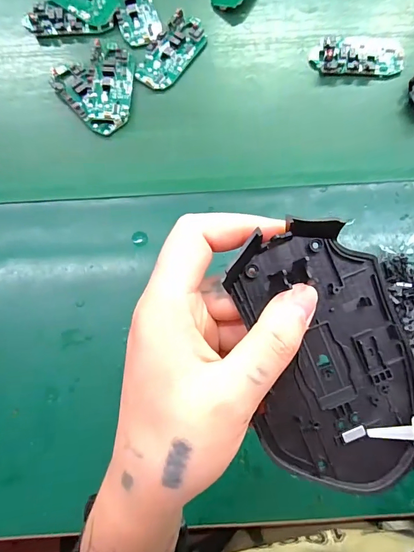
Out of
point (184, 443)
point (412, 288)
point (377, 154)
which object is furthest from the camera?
point (377, 154)

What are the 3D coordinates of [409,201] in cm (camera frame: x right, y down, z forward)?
(19.8, -7.3, 35.5)

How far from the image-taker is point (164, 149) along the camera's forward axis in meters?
0.40

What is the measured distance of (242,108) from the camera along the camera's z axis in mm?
406

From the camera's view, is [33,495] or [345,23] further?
[345,23]

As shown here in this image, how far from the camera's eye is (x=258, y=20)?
16.39 inches

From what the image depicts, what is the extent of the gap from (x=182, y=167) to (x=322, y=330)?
29.4 centimetres

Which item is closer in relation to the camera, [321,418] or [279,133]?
[321,418]

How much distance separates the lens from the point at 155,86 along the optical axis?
1.302 ft

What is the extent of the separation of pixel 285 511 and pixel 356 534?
0.186 ft

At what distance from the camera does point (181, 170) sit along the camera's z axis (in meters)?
0.40

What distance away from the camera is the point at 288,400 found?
0.516 feet

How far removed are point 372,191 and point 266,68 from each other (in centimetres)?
17.9

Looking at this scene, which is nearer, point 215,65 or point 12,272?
point 12,272

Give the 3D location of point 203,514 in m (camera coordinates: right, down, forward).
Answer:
(-0.003, 0.205, 0.311)

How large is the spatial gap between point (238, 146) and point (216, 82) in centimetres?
7.3

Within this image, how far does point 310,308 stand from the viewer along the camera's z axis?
0.507 ft

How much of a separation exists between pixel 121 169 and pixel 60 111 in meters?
0.09

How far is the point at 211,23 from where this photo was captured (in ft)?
1.35

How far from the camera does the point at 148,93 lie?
397mm

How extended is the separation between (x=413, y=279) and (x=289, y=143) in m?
0.19

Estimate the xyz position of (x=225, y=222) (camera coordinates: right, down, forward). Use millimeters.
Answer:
(8, -22, 156)

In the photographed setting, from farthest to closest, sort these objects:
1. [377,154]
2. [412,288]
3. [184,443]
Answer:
[377,154]
[412,288]
[184,443]
